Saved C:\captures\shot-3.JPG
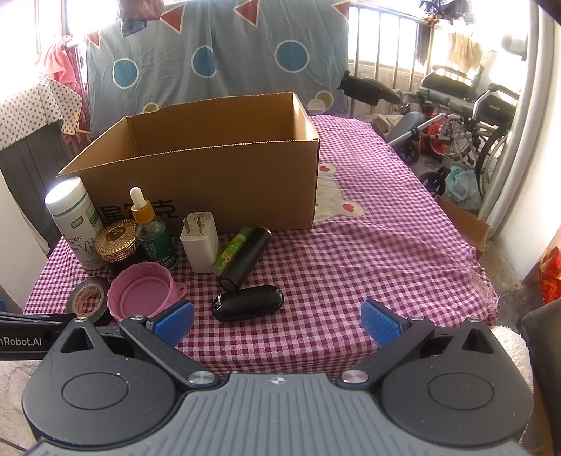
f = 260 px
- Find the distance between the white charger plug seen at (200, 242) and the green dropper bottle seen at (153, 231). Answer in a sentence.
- I get 1.9 inches.
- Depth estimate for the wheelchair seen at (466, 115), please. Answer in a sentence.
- It's roughly 33.0 inches from the lens.
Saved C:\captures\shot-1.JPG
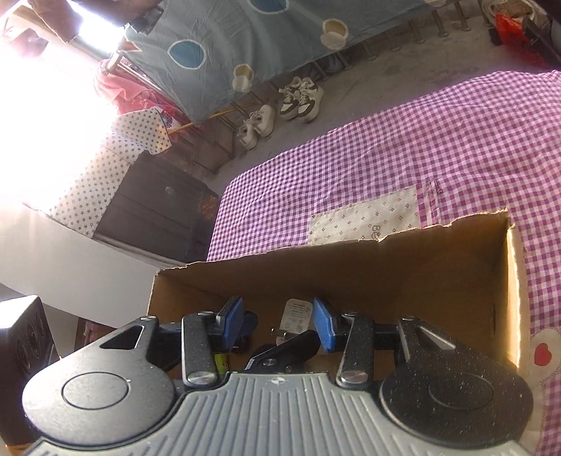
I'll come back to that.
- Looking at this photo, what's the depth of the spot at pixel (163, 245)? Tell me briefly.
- Roughly 42.1 inches.
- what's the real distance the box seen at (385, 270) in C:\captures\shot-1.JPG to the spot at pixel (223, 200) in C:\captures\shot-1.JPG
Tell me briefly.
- Close to 13.8 inches.
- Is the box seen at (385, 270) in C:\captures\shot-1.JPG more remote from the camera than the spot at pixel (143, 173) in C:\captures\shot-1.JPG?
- no
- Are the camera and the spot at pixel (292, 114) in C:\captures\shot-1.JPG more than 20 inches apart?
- yes
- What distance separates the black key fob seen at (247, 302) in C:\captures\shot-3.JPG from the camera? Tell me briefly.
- Somewhere near 8.6 inches.
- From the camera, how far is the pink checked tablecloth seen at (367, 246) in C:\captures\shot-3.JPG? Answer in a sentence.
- I'd estimate 11.1 inches.
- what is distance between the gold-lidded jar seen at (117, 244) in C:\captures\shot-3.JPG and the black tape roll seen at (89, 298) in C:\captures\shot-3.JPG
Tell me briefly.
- Roughly 2.9 inches.
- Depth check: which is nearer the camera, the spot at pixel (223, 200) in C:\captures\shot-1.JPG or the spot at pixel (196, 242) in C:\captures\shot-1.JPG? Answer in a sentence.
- The spot at pixel (223, 200) in C:\captures\shot-1.JPG is in front.
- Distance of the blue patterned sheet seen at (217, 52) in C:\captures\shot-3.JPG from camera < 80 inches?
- yes
